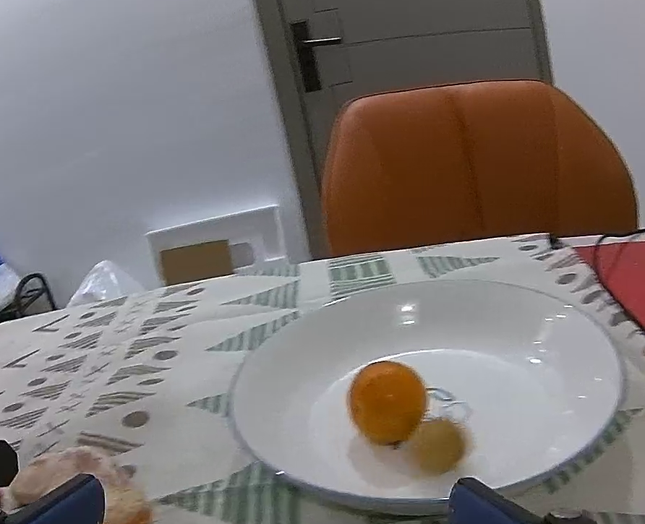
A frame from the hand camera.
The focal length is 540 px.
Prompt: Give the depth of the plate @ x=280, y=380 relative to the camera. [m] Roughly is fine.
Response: About 0.31 meters

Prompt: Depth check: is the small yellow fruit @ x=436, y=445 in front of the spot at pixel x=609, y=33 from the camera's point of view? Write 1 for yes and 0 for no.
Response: 1

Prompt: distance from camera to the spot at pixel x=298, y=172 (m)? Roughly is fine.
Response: About 1.74 meters

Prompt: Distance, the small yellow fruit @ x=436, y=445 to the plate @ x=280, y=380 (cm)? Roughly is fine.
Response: About 10 centimeters

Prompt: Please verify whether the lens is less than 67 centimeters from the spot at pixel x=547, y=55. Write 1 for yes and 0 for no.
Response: 0

